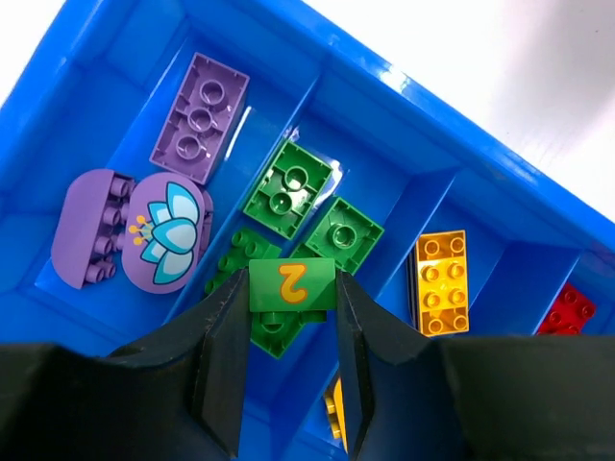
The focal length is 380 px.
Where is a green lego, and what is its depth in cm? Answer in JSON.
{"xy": [291, 184], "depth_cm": 21.3}
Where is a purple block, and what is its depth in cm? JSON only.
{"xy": [208, 106], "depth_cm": 20.3}
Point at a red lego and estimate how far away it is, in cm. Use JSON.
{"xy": [571, 311], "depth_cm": 23.8}
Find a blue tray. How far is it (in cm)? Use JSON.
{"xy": [86, 108], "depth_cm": 17.0}
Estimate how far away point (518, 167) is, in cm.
16.4
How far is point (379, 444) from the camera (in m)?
0.07
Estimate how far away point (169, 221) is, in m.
0.19
